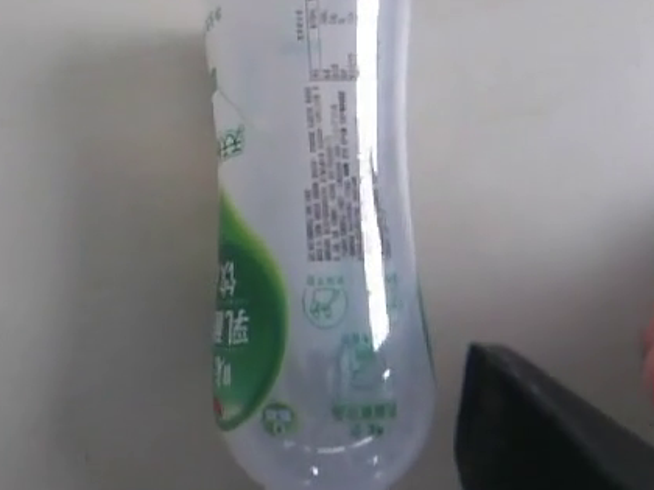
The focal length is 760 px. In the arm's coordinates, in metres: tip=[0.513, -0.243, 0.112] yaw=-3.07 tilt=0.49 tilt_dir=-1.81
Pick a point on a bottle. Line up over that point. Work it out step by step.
Bottle: pixel (321, 344)
Spot straight below the gripper: (163, 332)
Offset right in the image ≈ 0.034 m
Offset up in the image ≈ 0.002 m
Image right, in the arm's axes = (cos(yaw), sin(yaw)) = (cos(-3.07), sin(-3.07)) = (-0.997, -0.072)
Image up, in the arm's axes = (-sin(yaw), cos(yaw)) = (0.072, -0.997)
Move = offset right × image right + offset up × image up = 0.034 × (-0.997, -0.072) + 0.002 × (0.072, -0.997) = (-0.034, -0.004) m
New position = tip + move = (0.513, -0.243) + (-0.034, -0.004) = (0.479, -0.247) m
Distance to move = √((-0.034)² + (-0.004)²) = 0.034 m
Lined up before moving (within 0.02 m)? 0.034 ≥ 0.02, so no
